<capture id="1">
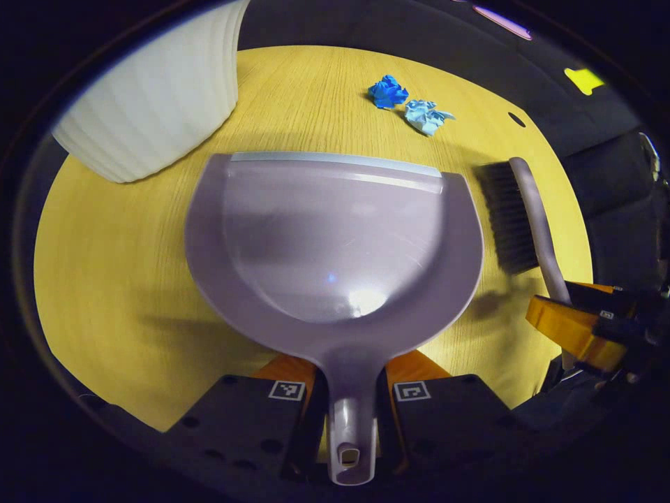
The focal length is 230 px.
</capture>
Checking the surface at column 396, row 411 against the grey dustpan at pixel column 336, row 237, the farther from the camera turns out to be the grey dustpan at pixel column 336, row 237.
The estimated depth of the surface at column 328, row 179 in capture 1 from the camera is 162 mm.
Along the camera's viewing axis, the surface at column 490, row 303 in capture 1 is 175 mm out.
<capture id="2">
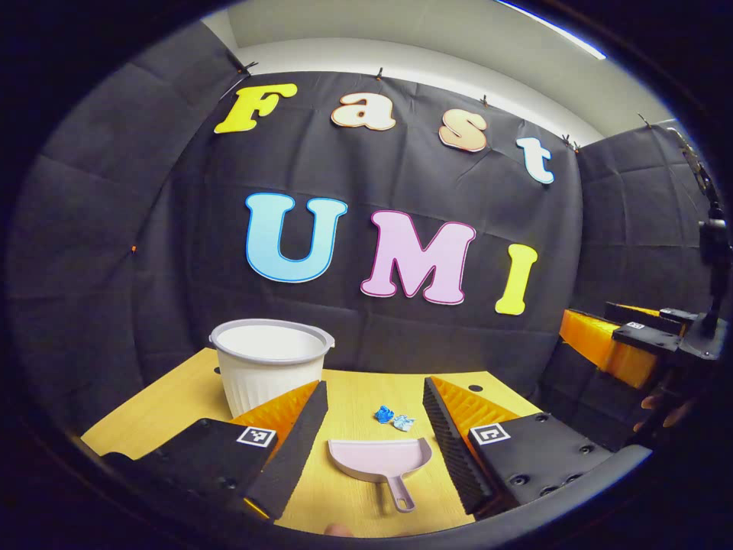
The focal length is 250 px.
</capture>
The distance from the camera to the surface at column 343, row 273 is 738 mm.
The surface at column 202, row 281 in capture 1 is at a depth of 114 mm.
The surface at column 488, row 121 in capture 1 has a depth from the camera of 246 mm.
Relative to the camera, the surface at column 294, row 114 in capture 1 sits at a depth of 192 mm.
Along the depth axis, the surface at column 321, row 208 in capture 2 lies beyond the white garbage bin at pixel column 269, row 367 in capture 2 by 396 mm.
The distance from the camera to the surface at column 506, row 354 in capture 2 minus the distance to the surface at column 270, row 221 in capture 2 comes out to 172 mm.
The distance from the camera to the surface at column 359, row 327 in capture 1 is 133 mm.
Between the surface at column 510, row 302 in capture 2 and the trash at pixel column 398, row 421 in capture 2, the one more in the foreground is the trash at pixel column 398, row 421 in capture 2.
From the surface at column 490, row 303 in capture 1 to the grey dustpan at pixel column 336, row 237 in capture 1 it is 167 mm.
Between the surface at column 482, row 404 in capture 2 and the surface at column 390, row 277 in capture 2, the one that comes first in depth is the surface at column 482, row 404 in capture 2.
